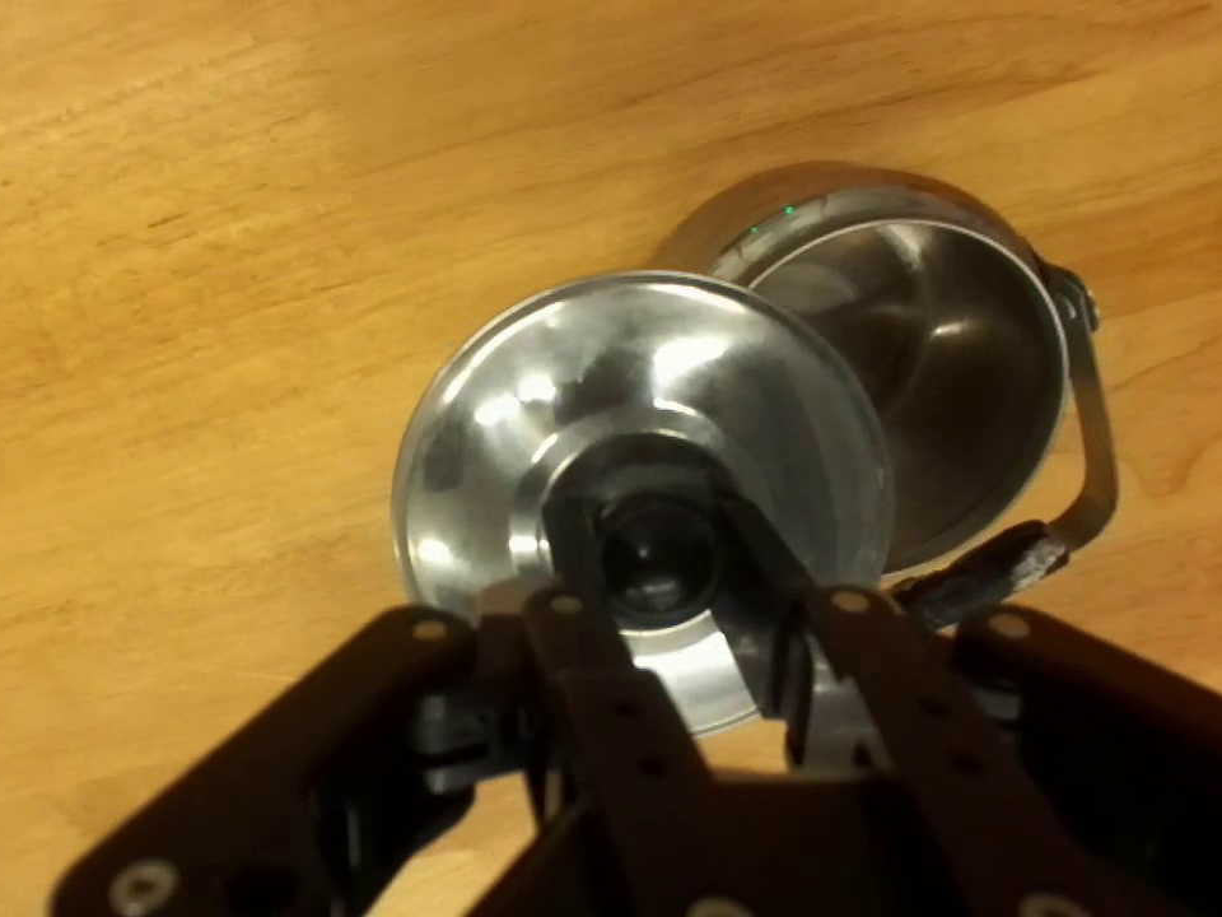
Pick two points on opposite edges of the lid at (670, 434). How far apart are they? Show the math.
Real size ≈ 9.1 cm
Edge pixels: (400, 456), (876, 418)
Size in pixels = √((876 - 400)² + (456 - 418)²) = 478 px
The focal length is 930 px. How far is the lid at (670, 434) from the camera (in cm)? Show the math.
Depth = focal length × real size / size in pixels = 930 × 9.1 / 478 = 17.7 cm
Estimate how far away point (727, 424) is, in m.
0.175
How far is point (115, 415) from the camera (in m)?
0.313
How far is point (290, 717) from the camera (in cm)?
10.1
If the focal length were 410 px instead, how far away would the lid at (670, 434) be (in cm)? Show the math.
Depth = focal length × real size / size in pixels = 410 × 9.1 / 478 = 7.8 cm
